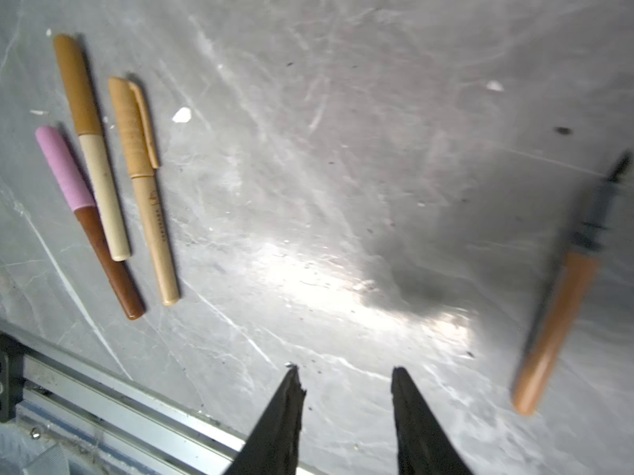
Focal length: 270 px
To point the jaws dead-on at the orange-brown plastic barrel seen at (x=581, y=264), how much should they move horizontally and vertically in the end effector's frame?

You'd move 0.107m to the right and 0.021m up.

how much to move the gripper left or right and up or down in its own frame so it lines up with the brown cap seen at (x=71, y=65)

The gripper should go 0.172m to the left and 0.099m up.

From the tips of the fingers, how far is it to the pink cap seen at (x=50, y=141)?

My estimate: 0.243m.

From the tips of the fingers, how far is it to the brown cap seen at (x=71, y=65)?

My estimate: 0.240m.

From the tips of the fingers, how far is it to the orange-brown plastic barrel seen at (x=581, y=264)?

My estimate: 0.115m.

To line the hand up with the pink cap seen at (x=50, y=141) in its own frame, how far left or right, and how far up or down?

The sideways and vertical offset from the gripper's axis to the pink cap seen at (x=50, y=141) is 0.198m to the left and 0.056m up.

